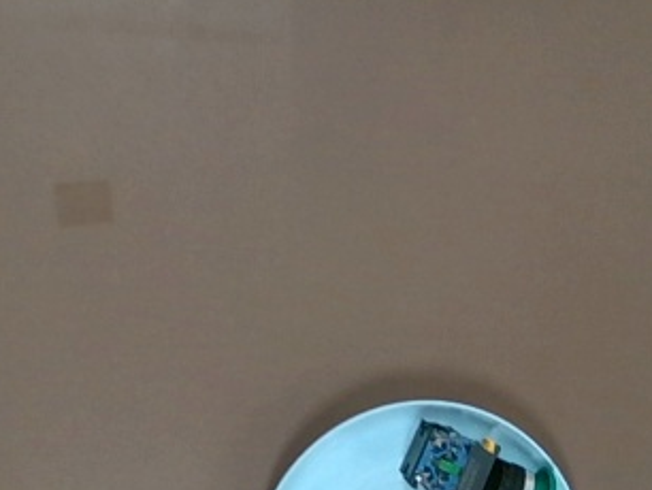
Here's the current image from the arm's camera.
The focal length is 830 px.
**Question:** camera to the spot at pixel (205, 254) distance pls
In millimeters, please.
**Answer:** Around 449 mm.

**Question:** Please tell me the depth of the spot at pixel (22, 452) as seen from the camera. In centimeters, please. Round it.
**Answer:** About 44 cm from the camera.

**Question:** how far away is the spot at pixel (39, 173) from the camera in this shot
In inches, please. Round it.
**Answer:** 17 in or so.

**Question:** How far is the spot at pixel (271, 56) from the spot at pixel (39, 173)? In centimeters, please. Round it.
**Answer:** 14 cm

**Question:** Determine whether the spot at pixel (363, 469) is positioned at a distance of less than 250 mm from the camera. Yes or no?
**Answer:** No.

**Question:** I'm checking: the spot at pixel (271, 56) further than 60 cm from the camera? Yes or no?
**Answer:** No.

